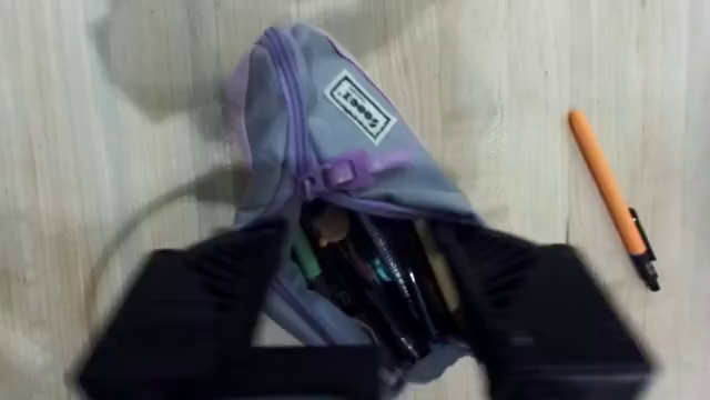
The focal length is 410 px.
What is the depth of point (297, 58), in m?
0.202
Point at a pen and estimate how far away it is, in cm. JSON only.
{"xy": [625, 217], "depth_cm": 28.7}
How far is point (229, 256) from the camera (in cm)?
16.9
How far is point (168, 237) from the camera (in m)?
0.255
